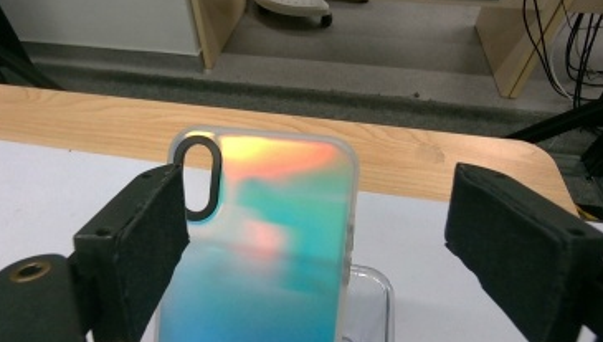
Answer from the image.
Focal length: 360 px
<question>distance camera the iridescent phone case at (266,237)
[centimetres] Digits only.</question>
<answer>13.4</answer>
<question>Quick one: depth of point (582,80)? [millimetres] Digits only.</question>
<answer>1397</answer>
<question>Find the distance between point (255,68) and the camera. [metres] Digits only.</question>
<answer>1.472</answer>
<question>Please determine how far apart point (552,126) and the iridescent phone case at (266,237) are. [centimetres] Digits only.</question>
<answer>115.0</answer>
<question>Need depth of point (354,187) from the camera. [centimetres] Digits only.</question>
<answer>13.3</answer>
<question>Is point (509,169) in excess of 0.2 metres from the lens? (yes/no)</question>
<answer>yes</answer>
